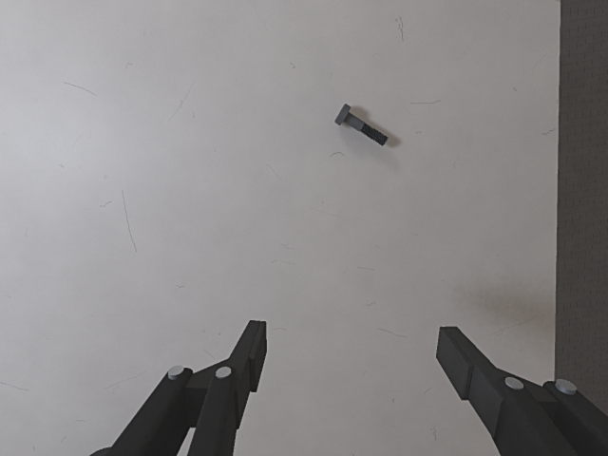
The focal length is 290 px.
**Judging from the image, how far is the bolt at pixel [359, 125] from pixel [42, 236] in inches?**
10.7

**The bolt at pixel [359, 125] — depth in inches?**
8.4

**Give the depth of pixel [476, 13] relative to the camera. In inches, please.**
8.2

